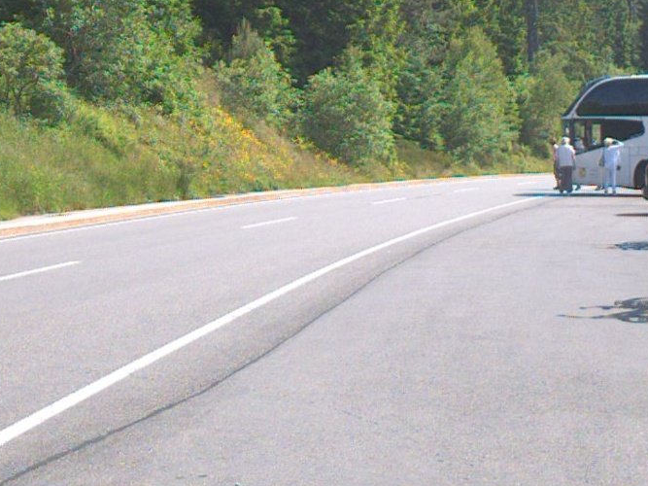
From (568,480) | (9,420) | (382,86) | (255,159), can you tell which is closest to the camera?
(568,480)

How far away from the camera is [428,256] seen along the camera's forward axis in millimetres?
19192

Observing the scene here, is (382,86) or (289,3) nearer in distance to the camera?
(382,86)

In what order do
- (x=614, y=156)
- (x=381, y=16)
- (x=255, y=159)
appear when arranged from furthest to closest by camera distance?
(x=381, y=16) → (x=255, y=159) → (x=614, y=156)

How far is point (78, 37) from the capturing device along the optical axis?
147ft

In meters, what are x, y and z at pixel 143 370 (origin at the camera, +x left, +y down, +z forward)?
(1.15, 0.77, 10.01)

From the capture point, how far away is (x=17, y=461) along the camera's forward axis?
24.3 feet

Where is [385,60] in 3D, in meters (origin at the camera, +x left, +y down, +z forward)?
(-2.87, -8.14, 73.22)

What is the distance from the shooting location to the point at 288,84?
67.5 metres

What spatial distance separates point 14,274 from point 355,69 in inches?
1934

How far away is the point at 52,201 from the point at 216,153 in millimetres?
13838

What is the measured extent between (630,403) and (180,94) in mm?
44610

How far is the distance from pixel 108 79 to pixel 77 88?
1.00 meters

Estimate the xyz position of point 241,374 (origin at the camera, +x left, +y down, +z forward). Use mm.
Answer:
(516, 773, 9781)

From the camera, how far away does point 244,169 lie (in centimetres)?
5186

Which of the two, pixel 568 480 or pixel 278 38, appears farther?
pixel 278 38

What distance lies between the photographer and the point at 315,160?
6179cm

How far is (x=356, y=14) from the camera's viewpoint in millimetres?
73544

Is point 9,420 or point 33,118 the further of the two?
point 33,118

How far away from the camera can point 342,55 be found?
235ft

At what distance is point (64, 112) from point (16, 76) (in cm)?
156

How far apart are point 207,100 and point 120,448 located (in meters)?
50.0

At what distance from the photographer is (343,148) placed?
68.0 meters
